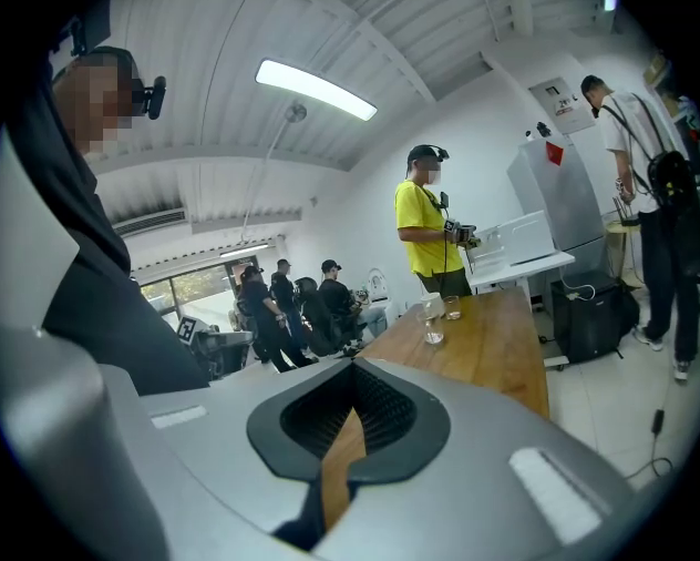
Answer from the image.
[request] whether point (336, 160) is farther from the viewer than point (498, 218)
1) Yes 2) No
[reply] 1)
[request] whether point (268, 173) is farther from the viewer than point (466, 262)
1) No 2) Yes
[reply] 2)
[request] whether point (333, 246) is farther from the viewer than point (413, 296)
1) Yes 2) No
[reply] 1)
[request] distance camera point (266, 135)
1) 0.67 m 2) 1.43 m
[reply] 2)
[request] What distance is there between point (498, 218) and point (268, 173)?
1) 2.99 m 2) 5.12 m 3) 8.76 m
[reply] 1)
